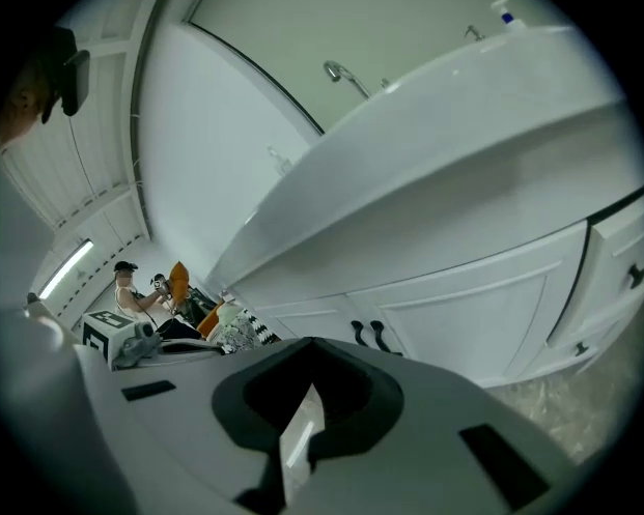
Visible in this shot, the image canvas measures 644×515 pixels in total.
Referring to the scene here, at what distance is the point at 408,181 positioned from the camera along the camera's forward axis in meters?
0.070

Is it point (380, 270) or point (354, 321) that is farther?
point (354, 321)

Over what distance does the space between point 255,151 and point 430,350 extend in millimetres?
886

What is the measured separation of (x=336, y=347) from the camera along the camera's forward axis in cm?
9.3

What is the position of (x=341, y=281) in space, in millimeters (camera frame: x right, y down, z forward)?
(24, 29, 186)

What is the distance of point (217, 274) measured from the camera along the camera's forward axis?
0.265 metres

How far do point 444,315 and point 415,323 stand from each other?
41 millimetres

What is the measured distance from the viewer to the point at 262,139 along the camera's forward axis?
550mm

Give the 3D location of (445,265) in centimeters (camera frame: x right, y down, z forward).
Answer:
(11.1, 0.7, 12.0)

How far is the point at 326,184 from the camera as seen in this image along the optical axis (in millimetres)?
88

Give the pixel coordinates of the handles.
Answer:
(379, 334)

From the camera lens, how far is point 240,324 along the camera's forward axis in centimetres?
67.4

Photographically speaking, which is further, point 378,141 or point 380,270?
point 380,270

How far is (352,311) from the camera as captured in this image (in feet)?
0.715

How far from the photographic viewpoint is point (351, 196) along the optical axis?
87mm

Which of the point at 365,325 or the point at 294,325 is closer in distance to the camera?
the point at 365,325

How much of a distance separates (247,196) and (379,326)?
865mm
